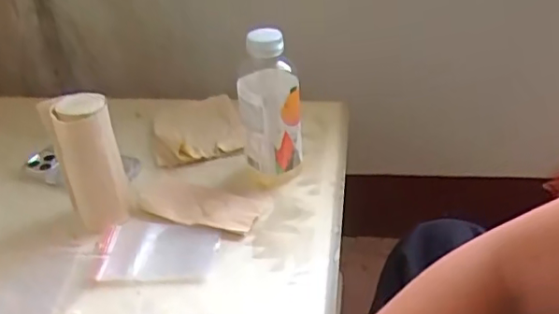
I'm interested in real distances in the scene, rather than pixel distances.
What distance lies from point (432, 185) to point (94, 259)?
0.64 m

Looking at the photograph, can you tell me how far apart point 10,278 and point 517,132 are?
751mm

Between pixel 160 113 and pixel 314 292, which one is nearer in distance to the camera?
pixel 314 292

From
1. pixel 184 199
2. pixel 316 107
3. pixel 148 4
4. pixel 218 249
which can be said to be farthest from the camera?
pixel 148 4

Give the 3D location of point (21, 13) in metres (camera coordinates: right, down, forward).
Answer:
(-0.436, -0.242, 0.975)

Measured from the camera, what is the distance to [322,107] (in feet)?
2.50

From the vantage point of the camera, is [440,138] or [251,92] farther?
[440,138]

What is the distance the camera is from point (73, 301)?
54.6cm

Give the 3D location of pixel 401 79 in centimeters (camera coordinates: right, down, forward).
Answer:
(15.9, -10.0, 75.2)

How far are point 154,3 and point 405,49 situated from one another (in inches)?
16.22

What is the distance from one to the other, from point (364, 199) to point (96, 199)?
0.59 m

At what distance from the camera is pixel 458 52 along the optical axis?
732 mm

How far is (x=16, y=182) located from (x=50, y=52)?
37.4 centimetres

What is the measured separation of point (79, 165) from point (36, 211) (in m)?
0.11

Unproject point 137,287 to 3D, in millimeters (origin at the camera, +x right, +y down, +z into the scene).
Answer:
(-137, 126, 559)

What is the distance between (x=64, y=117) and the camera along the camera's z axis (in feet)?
1.86

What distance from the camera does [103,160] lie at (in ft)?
1.95

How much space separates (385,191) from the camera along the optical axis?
106.1 centimetres

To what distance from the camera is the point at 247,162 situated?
66.8cm

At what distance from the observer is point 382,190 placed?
1.06 m

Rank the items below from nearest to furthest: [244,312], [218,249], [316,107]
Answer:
[244,312] < [218,249] < [316,107]

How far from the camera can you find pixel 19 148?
75.1 cm

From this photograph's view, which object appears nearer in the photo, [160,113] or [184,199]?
[184,199]
